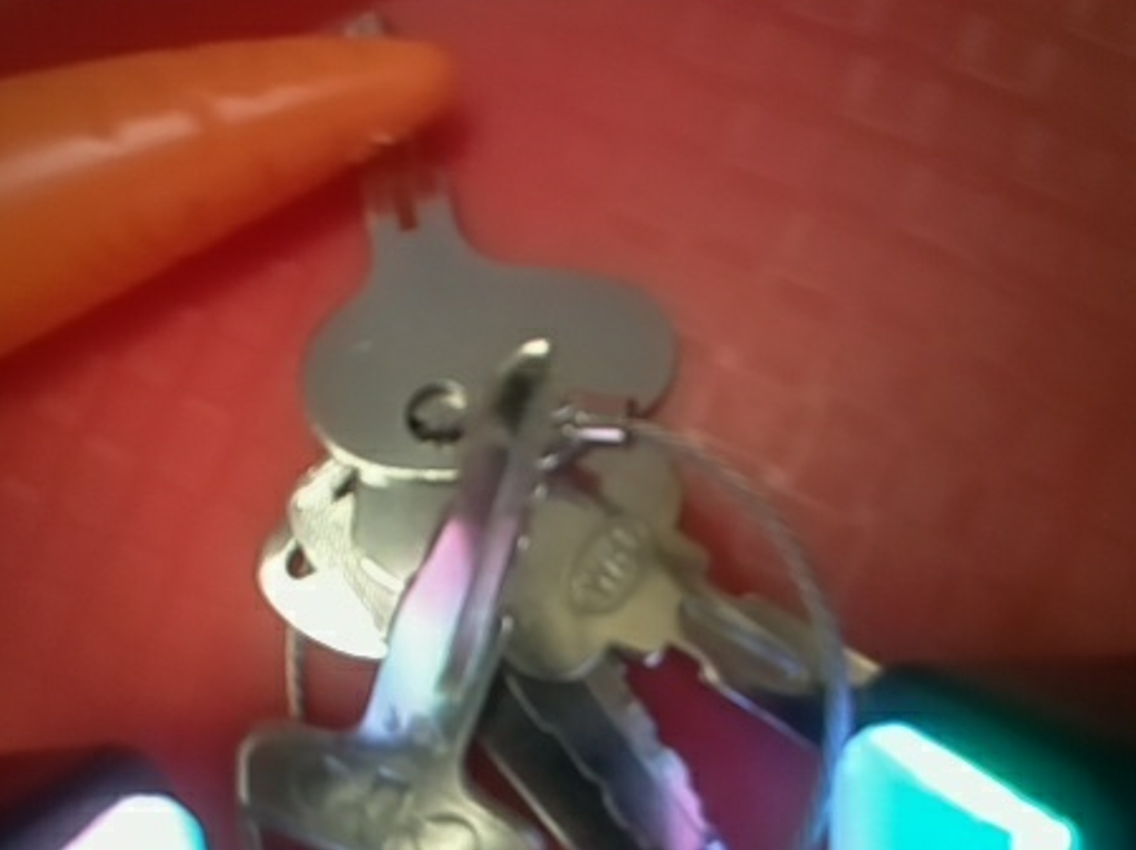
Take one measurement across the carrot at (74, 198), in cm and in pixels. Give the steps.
Physical size ≈ 2.0 cm
Opposite edges: (25, 77), (115, 296)
Size in the image = sqrt((115 - 25)^2 + (296 - 77)^2) = 237 px
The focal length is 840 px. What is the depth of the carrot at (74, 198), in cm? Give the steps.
Distance = focal length * physical size / size in the image = 840 * 2.0 / 237 = 7.1 cm
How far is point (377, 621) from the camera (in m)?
0.08
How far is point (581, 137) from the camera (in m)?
0.08
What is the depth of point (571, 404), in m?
0.07
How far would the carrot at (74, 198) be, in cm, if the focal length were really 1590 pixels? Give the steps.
Distance = focal length * physical size / size in the image = 1590 * 2.0 / 237 = 13.4 cm
